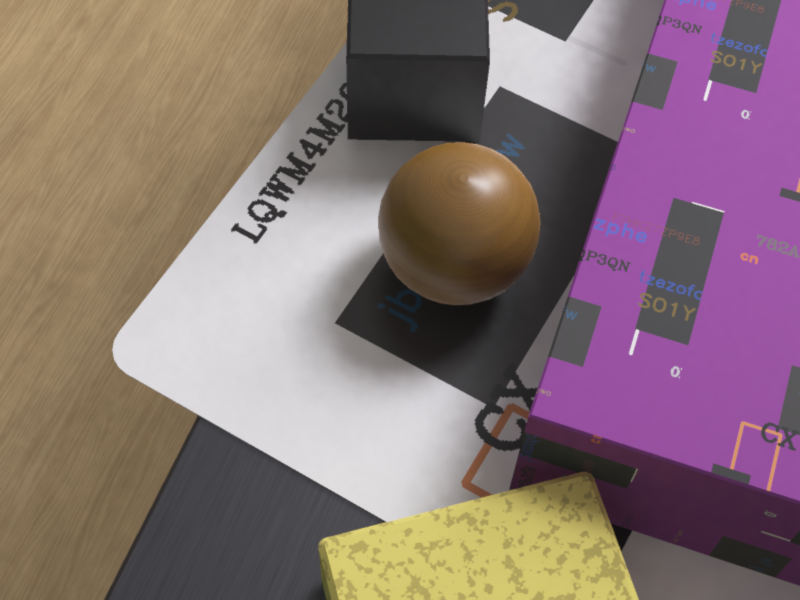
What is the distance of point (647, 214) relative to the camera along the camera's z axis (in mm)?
432

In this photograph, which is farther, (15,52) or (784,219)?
(15,52)

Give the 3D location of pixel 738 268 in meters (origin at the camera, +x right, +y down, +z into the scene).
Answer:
(0.107, -0.010, 0.423)

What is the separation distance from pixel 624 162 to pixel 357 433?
5.06 inches

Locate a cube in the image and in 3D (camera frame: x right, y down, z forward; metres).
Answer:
(417, 69), at (0.006, -0.083, 0.479)

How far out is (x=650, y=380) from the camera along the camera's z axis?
40.3 centimetres

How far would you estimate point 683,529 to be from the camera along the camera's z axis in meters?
0.428

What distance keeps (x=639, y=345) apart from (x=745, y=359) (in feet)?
0.106

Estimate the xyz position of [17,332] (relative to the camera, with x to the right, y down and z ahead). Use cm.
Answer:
(-34.4, 2.9, 120.1)

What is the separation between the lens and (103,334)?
1.202 m

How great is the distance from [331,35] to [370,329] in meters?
0.944

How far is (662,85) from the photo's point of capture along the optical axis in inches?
18.01

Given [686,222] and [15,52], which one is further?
[15,52]

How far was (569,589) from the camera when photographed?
1.290ft

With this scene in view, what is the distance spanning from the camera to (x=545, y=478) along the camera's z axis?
16.96 inches

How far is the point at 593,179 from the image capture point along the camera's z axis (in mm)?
512

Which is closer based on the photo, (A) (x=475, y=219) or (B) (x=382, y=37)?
(A) (x=475, y=219)

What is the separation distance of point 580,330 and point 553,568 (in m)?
0.072
